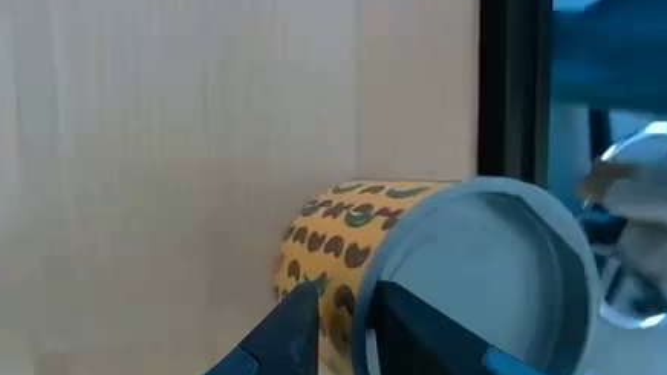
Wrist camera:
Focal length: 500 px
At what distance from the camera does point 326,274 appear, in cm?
~11.3 centimetres
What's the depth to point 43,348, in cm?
~12.6 centimetres
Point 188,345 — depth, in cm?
~14.0 centimetres
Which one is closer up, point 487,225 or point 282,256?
point 487,225
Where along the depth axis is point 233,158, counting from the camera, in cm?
~14.1 centimetres
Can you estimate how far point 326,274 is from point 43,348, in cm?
~8.2 centimetres
